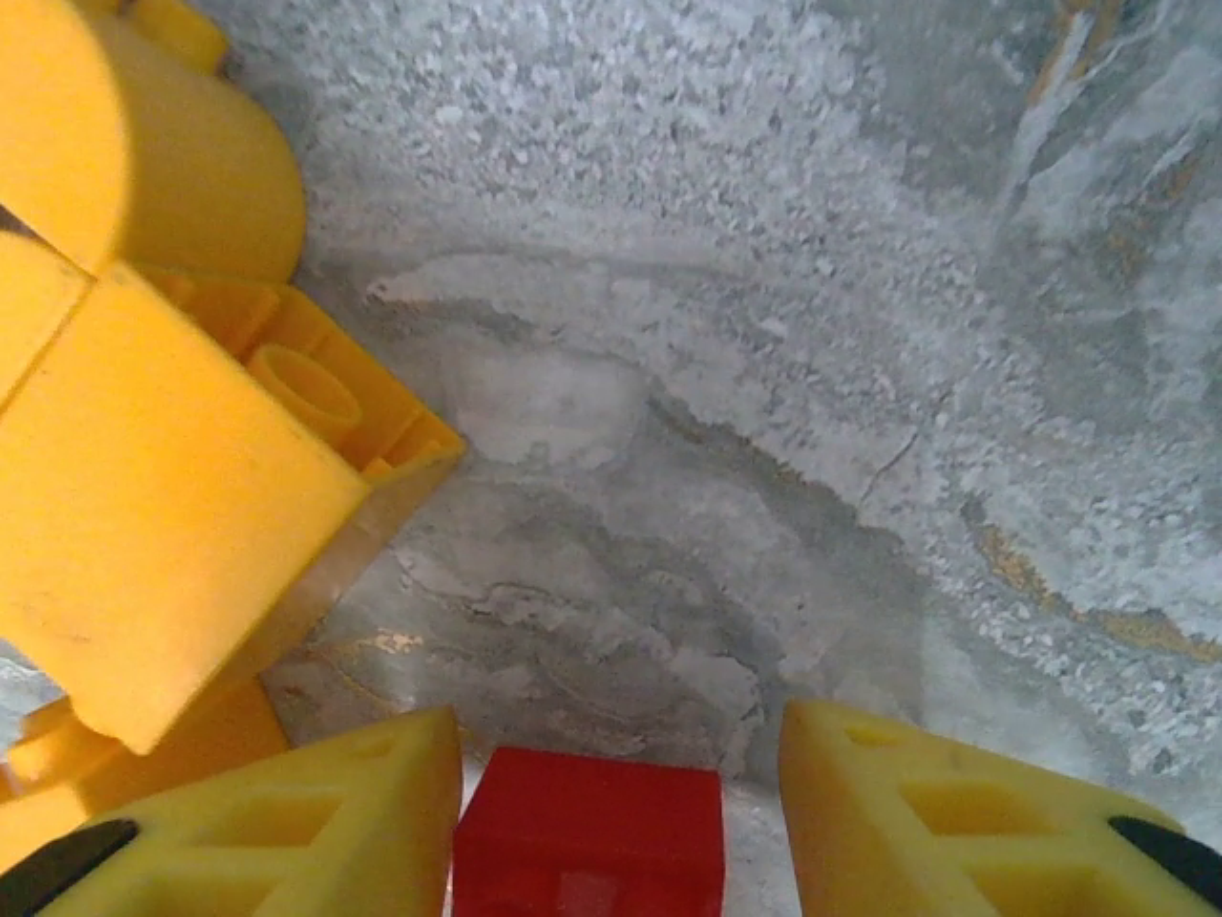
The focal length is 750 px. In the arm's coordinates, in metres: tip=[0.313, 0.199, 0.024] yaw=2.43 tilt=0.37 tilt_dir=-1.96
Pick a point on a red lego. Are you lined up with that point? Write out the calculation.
Red lego: pixel (589, 845)
Going straight down, the gripper lands at: (628, 714)
Offset right in the picture ≈ -0.003 m
Offset up in the picture ≈ -0.009 m
Picture right, in the arm's axes = (cos(yaw), sin(yaw)) = (cos(2.43), sin(2.43)) = (-0.757, 0.653)
Picture up, in the arm's axes = (-sin(yaw), cos(yaw)) = (-0.653, -0.757)
Move = offset right * picture right + offset up * picture up = -0.003 * (-0.757, 0.653) + (-0.009) * (-0.653, -0.757) = (0.008, 0.005) m
New position = tip + move = (0.313, 0.199) + (0.008, 0.005) = (0.321, 0.204) m
Distance to move = sqrt(0.008^2 + 0.005^2) = 0.009 m
Lined up (within 0.02 m)? 0.009 < 0.02, so yes
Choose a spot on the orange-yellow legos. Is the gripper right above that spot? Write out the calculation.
Orange-yellow legos: pixel (170, 516)
Going straight down, the gripper lands at: (628, 714)
Offset right in the picture ≈ -0.039 m
Offset up in the picture ≈ 0.033 m
Picture right, in the arm's axes = (cos(yaw), sin(yaw)) = (cos(2.43), sin(2.43)) = (-0.757, 0.653)
Picture up, in the arm's axes = (-sin(yaw), cos(yaw)) = (-0.653, -0.757)
Move = offset right * picture right + offset up * picture up = -0.039 * (-0.757, 0.653) + 0.033 * (-0.653, -0.757) = (0.008, -0.050) m
New position = tip + move = (0.313, 0.199) + (0.008, -0.050) = (0.321, 0.149) m
Distance to move = sqrt(0.008^2 + (-0.050)^2) = 0.051 m
Lined up (within 0.02 m)? 0.051 >= 0.02, so no
